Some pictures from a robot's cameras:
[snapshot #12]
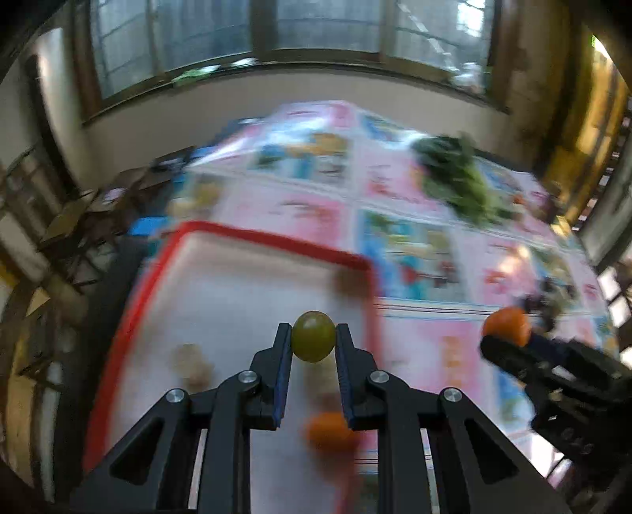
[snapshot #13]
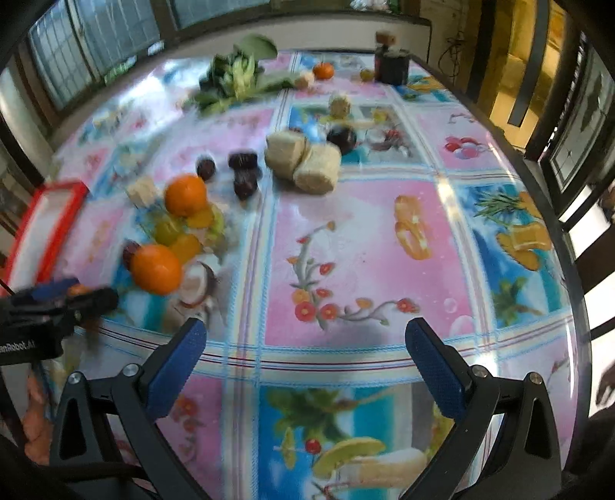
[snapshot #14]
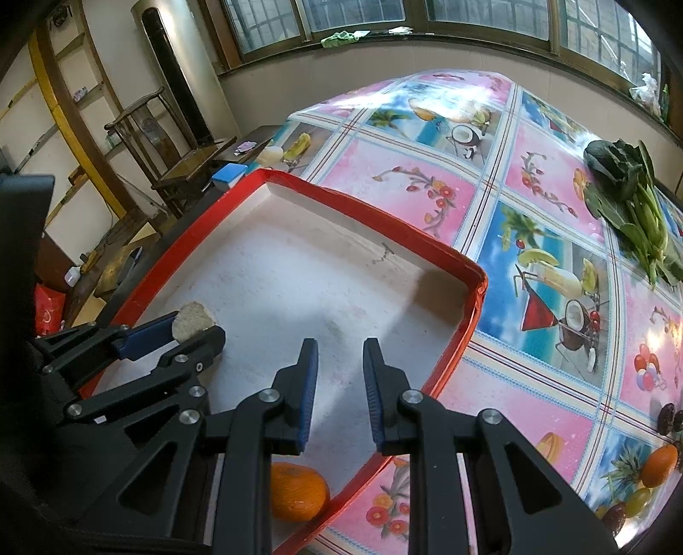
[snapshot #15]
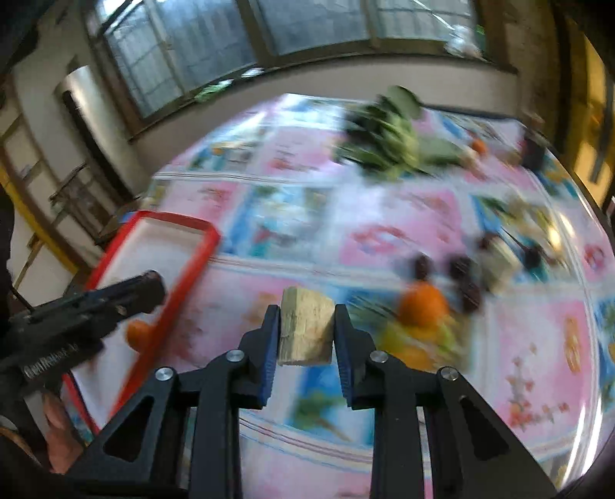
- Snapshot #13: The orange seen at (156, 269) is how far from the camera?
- 0.12m
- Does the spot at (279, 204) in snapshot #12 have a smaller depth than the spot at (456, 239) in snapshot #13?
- No
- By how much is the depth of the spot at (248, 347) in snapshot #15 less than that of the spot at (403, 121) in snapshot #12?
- 0.86m
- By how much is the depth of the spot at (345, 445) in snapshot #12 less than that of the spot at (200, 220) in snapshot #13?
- 0.04m
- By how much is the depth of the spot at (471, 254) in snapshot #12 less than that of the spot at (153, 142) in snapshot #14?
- 0.75m
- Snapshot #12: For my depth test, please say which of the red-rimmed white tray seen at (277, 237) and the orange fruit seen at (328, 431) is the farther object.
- The red-rimmed white tray
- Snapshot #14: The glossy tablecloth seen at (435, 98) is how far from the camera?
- 0.22m
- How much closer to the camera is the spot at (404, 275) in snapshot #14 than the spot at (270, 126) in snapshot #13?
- 0.06m
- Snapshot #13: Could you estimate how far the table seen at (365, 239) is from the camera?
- 0.14m
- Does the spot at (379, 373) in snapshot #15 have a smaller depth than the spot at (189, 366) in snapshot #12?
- Yes
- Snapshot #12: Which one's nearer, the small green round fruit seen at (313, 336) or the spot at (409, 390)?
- The spot at (409, 390)
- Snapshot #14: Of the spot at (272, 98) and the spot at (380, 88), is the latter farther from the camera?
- No
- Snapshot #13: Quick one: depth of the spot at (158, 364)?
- 0.06m
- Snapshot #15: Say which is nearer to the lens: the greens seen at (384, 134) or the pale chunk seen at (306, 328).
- The pale chunk
